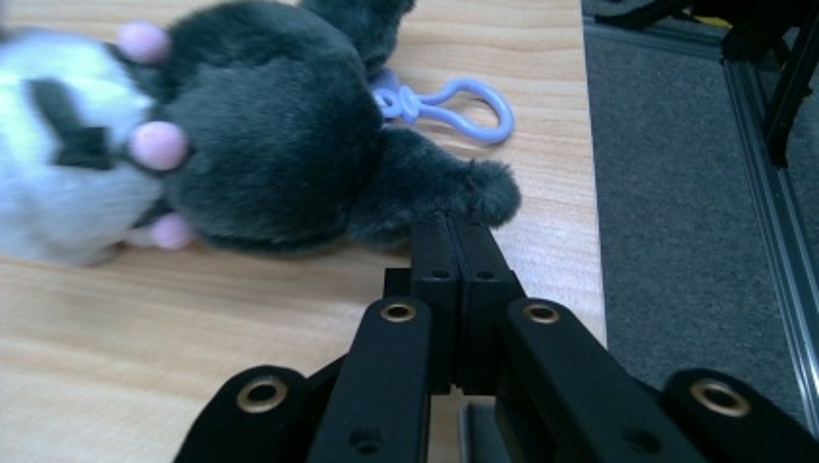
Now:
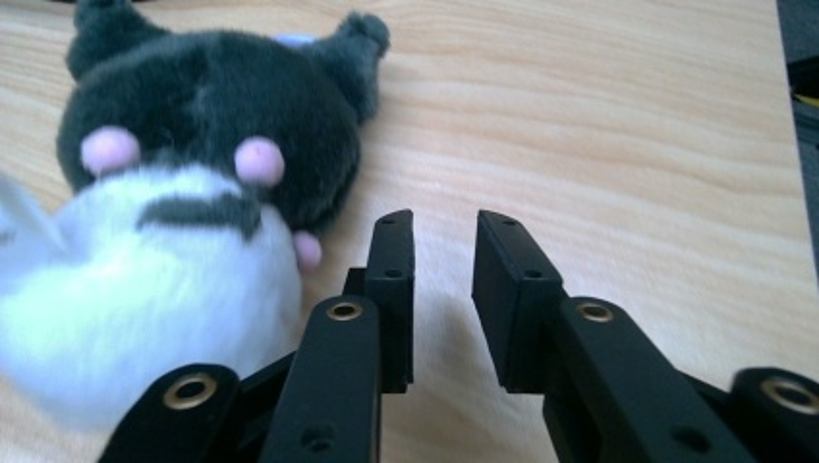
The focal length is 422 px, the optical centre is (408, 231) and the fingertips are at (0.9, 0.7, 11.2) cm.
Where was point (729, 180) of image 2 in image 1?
[521, 44]
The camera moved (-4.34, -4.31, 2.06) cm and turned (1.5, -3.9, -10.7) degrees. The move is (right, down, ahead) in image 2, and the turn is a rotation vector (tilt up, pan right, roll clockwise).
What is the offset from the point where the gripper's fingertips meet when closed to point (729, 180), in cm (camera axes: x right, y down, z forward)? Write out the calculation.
Same point in image 1: (521, 44)
Lens distortion: small
Without the rotation = (521, 44) rotated by (-1.5, 3.9, 10.7) degrees = (583, 80)
Shift in x = 583 − 729 = -146 px
Pixels from centre = 583 − 408 = 175 px
Depth = (focal length × move right − pixels from centre × move ahead) / shift = (422 × (-4.34) − 175 × 2.06) / (-146) = (-1831.48 − 360.5) / (-146) = -2191.98 / (-146) = 15.0 cm
Right of the camera = (x − centre x) × depth / focal length = (729 − 408) × 15.0 / 422 = 11.4 cm
Down from the camera = (y − centre y) × depth / focal length = (180 − 231) × 15.0 / 422 = -1.8 cm
From the fingertips = (right, down, depth) − fingertips = (11.4, -1.8, 15.0) − (0.9, 0.7, 11.2) = (10.5, -2.5, 3.8) cm
Is that point where the fingertips would close? no
